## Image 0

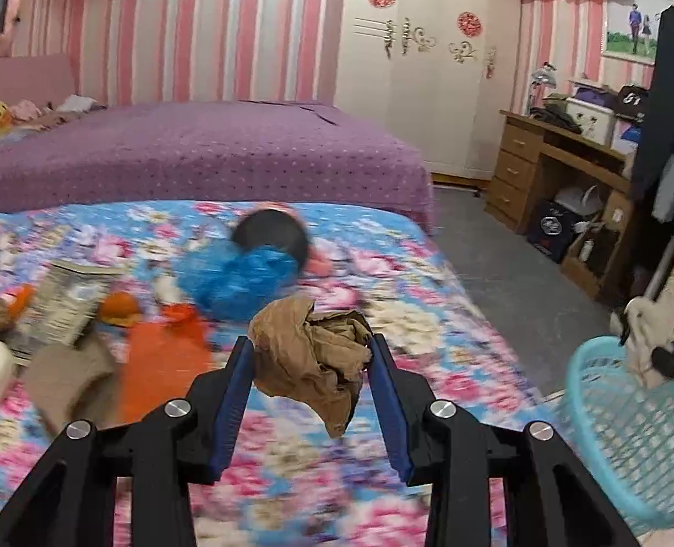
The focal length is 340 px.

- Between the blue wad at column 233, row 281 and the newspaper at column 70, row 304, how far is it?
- 0.15 meters
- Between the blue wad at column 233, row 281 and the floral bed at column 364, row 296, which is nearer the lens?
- the blue wad
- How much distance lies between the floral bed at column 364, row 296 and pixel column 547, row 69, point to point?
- 2.34 meters
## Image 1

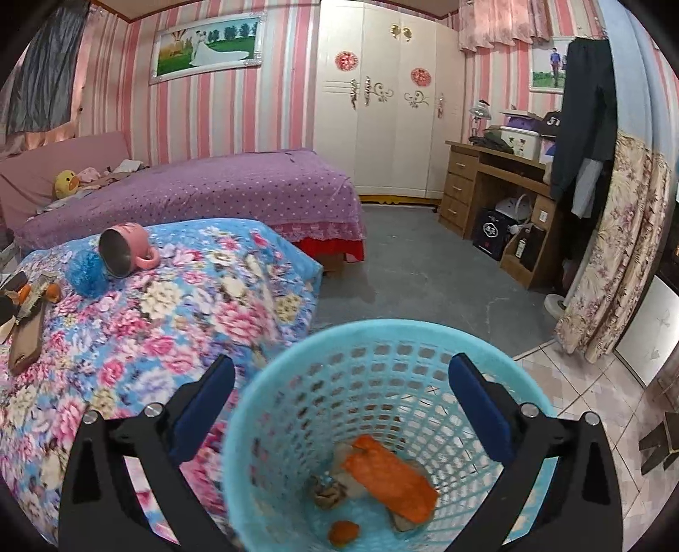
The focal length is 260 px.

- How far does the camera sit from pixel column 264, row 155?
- 1.87 meters
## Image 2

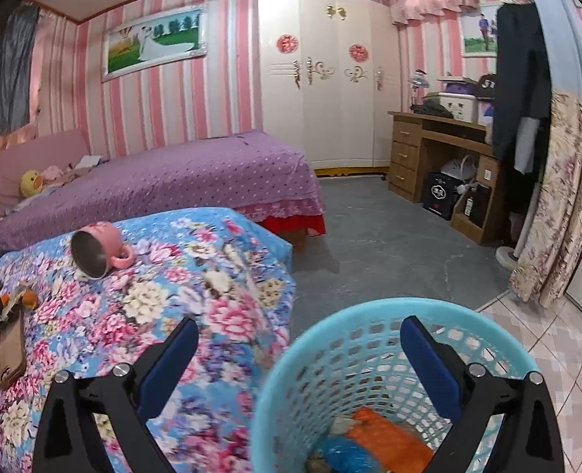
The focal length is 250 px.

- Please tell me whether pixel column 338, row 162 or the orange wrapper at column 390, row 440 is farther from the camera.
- pixel column 338, row 162
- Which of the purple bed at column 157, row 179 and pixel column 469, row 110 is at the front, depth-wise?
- the purple bed at column 157, row 179
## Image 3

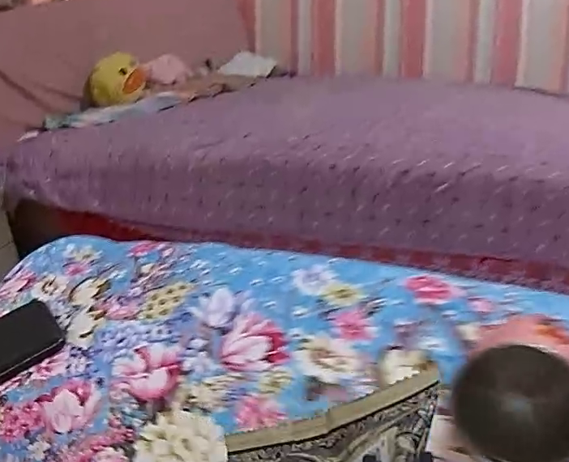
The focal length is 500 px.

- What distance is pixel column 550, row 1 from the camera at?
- 2.26 meters
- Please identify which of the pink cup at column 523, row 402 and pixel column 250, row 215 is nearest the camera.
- the pink cup at column 523, row 402
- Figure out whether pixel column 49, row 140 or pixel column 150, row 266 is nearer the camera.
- pixel column 150, row 266
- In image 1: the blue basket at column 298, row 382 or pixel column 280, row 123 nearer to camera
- the blue basket at column 298, row 382
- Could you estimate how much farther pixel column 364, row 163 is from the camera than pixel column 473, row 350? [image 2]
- 2.39 meters
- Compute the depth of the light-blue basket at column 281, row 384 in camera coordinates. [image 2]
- 0.15 meters
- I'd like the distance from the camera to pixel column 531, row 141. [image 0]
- 1.76 meters
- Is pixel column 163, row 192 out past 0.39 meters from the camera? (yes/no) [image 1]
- yes
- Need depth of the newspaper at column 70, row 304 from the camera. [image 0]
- 0.23 meters
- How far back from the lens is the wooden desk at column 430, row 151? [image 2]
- 1.67 meters
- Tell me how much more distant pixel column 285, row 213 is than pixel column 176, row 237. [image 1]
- 0.61 meters
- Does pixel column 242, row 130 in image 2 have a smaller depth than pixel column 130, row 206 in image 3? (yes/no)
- no
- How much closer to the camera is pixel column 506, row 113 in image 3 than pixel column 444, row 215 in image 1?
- 0.75 meters
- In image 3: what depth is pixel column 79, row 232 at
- 1.32 meters
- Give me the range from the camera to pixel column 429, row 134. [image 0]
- 2.43 meters
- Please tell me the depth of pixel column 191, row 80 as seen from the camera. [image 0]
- 2.31 meters
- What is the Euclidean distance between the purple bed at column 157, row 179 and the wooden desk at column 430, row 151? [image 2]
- 1.88 meters
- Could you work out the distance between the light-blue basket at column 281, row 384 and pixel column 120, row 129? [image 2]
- 3.25 meters
